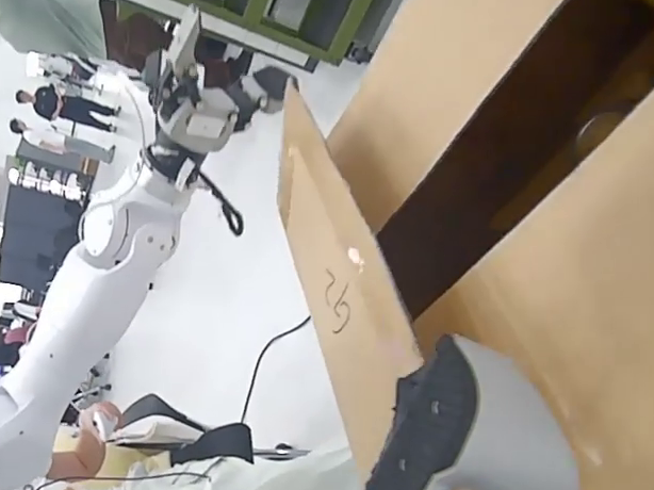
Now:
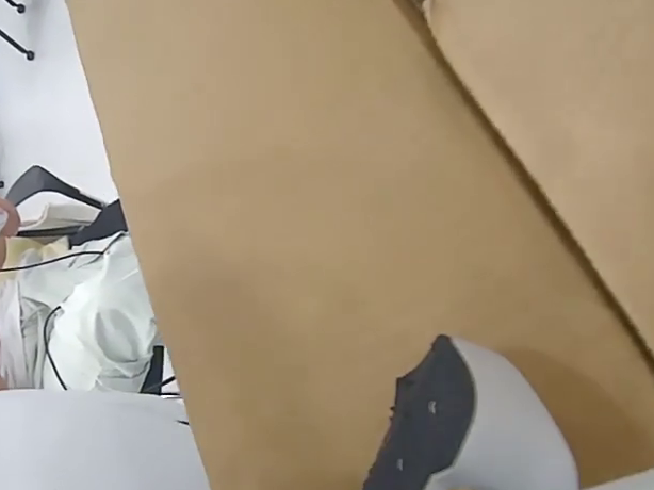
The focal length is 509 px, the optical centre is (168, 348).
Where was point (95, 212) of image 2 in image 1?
[198, 434]
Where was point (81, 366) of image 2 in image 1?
out of view
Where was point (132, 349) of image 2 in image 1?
out of view
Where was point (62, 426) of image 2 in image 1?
out of view
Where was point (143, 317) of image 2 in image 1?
out of view
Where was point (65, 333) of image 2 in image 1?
out of view
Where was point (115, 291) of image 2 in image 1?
out of view
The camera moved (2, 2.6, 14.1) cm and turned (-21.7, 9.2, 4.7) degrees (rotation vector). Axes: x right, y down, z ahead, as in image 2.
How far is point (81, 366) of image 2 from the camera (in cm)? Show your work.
Same point in image 1: out of view, so can't triangulate
Estimated depth ≈ 83.7 cm
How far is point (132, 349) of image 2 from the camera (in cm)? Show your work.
Same point in image 1: out of view, so can't triangulate
Estimated depth ≈ 77.3 cm
